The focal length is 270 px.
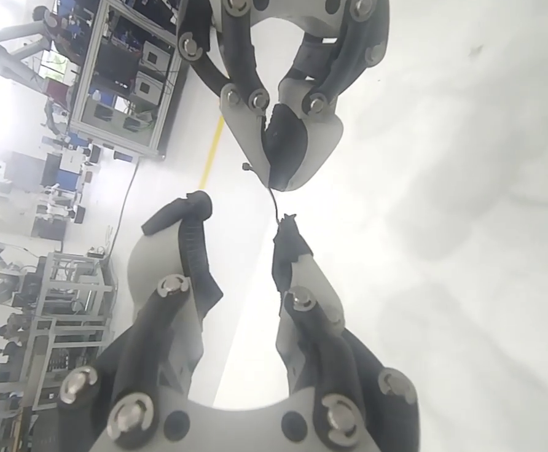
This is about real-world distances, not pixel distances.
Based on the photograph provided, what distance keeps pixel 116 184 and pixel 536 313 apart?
202.04 inches

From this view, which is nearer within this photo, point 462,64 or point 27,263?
point 462,64

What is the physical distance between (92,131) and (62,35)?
1.08 m

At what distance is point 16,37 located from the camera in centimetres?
227.0

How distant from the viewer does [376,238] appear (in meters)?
0.27

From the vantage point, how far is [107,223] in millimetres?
4315

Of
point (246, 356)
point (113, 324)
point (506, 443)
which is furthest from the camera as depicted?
point (113, 324)

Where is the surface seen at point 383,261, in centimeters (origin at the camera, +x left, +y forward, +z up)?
(-9.6, 26.4, -3.3)

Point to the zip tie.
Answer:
[275,202]

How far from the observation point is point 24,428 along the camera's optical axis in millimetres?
2612

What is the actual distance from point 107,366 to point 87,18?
371.1 cm

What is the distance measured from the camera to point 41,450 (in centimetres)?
256.7

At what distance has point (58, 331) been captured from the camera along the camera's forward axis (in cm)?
292.3

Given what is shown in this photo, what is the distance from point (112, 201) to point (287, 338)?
5.11 metres

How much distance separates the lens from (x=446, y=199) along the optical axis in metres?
0.24

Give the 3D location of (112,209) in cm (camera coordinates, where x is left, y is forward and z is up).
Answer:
(277.1, 432.5, 28.3)

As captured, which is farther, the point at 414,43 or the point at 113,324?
the point at 113,324

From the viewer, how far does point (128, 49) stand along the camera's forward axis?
2666 millimetres
